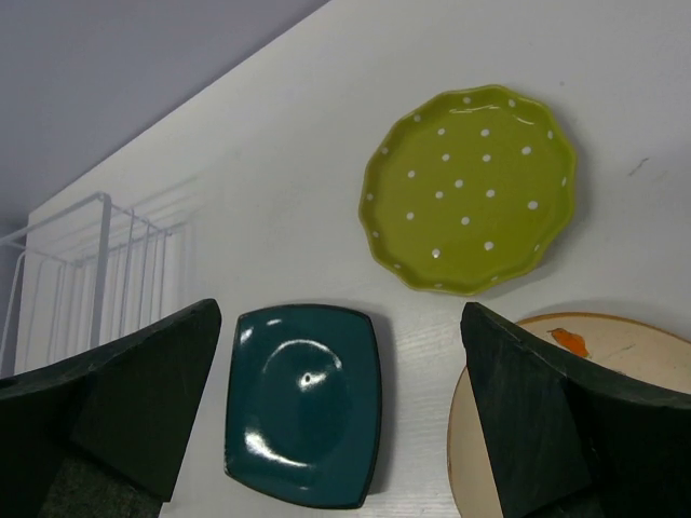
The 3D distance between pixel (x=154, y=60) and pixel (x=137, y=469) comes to 631 millimeters.
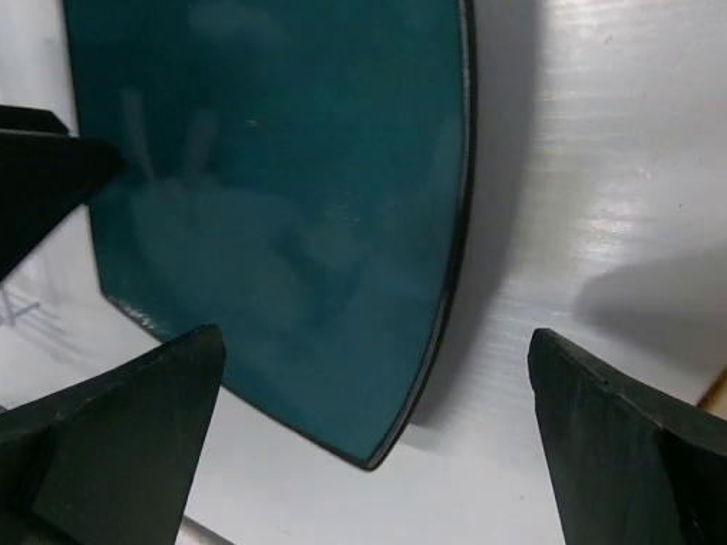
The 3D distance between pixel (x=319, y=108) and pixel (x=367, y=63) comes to 23 millimeters.
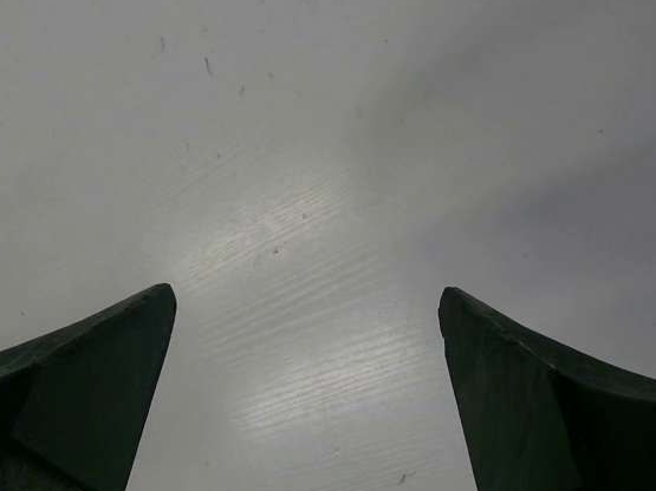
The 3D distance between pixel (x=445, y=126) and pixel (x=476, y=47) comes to 42 millimeters.
